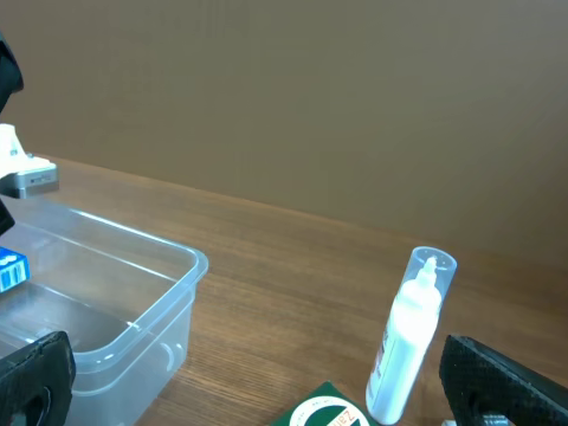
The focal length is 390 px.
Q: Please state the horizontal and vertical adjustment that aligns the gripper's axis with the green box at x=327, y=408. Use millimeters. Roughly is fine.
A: right by 42, down by 168
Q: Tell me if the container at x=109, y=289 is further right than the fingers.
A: no
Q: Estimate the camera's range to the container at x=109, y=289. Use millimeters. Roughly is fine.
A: 364
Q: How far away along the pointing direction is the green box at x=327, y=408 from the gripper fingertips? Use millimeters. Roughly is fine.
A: 117
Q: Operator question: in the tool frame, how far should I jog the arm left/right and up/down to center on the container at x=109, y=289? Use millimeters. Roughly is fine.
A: left by 152, down by 147
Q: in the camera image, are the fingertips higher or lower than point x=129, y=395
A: higher
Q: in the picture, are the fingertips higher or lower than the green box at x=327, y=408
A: higher
